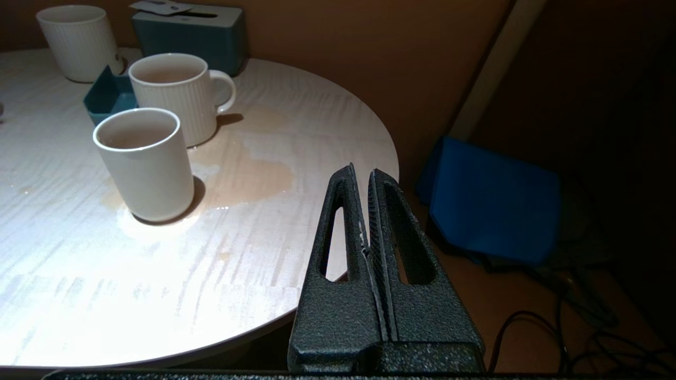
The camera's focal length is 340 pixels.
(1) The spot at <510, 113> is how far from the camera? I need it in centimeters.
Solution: about 75 centimeters
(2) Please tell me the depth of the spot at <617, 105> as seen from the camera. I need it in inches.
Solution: about 27 inches
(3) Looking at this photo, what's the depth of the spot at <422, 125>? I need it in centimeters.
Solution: about 84 centimeters
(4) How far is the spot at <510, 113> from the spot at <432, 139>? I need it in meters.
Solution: about 0.19 meters
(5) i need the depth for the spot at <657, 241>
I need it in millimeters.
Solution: about 648 millimeters
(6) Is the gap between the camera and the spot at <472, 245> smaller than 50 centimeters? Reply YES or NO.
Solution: NO
